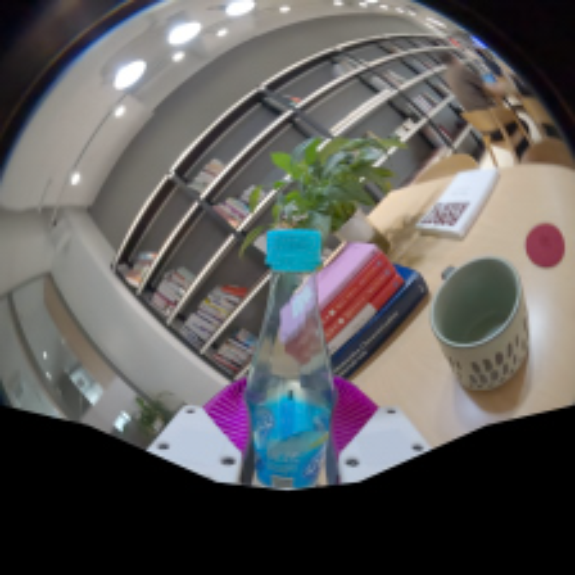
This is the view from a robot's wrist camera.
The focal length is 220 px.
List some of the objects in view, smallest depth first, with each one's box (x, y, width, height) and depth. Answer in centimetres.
red book: [321, 252, 74, 77]; 30.9 cm
red book: [323, 272, 72, 69]; 31.2 cm
dark blue book: [331, 264, 98, 113]; 31.9 cm
pink book: [318, 241, 62, 70]; 35.0 cm
green potted plant: [241, 136, 165, 118]; 41.6 cm
wooden chair: [413, 154, 64, 31]; 56.4 cm
green potted plant: [133, 393, 42, 46]; 168.6 cm
red book: [221, 285, 28, 13]; 192.4 cm

